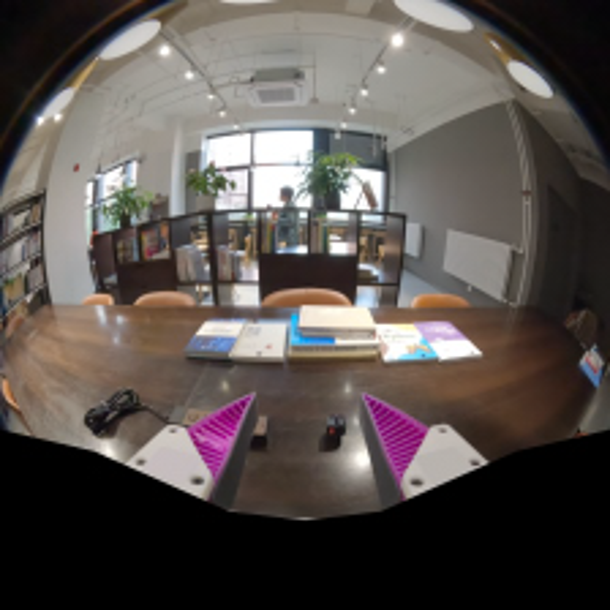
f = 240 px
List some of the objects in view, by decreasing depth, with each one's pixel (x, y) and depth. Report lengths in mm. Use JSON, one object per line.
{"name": "white radiator", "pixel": [412, 232], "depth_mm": 4774}
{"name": "white radiator", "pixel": [480, 262], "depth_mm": 2589}
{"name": "green potted plant", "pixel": [211, 181], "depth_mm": 1848}
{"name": "green potted plant", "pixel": [325, 178], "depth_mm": 1684}
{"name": "green potted plant", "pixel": [126, 200], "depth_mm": 1670}
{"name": "orange chair", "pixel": [426, 300], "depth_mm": 1144}
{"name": "orange chair", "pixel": [287, 298], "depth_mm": 1123}
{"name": "orange chair", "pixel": [153, 298], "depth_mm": 1105}
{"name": "book", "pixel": [396, 341], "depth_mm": 767}
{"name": "book", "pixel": [257, 341], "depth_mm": 753}
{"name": "book", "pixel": [314, 319], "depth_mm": 747}
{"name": "book", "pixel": [216, 339], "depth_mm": 734}
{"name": "book", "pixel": [447, 344], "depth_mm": 732}
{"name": "book", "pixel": [300, 341], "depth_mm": 693}

